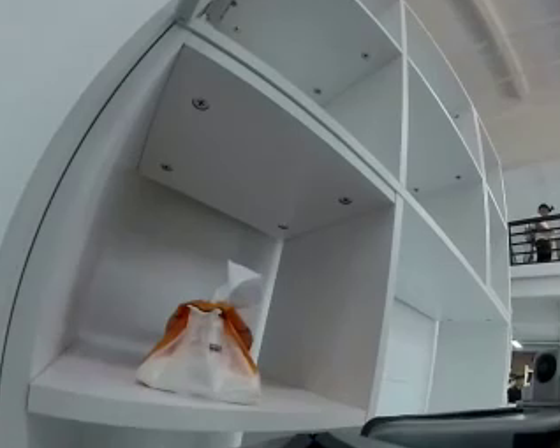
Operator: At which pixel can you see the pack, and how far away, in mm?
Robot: (203,351), 149 mm
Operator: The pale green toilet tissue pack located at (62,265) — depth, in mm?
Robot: I can't spot any pale green toilet tissue pack.
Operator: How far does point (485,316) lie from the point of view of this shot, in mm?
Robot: Point (485,316) appears at a camera distance of 602 mm.
